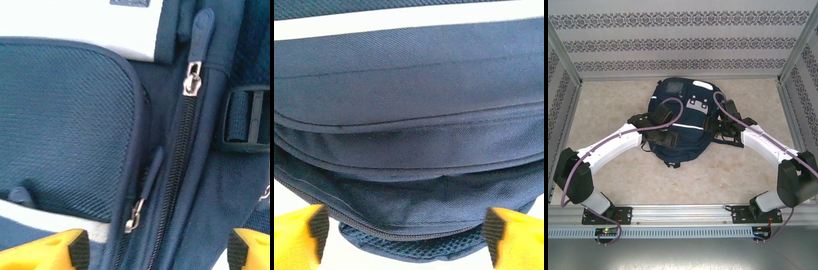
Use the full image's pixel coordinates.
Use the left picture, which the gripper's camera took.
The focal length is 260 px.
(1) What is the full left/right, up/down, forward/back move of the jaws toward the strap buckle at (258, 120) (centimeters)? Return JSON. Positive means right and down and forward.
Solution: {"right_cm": 5.0, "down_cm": -2.9, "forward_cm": 5.1}
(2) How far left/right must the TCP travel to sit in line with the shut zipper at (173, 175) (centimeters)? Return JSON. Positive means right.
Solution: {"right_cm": 0.8}
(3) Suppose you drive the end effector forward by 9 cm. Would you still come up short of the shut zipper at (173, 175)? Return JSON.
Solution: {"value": false}
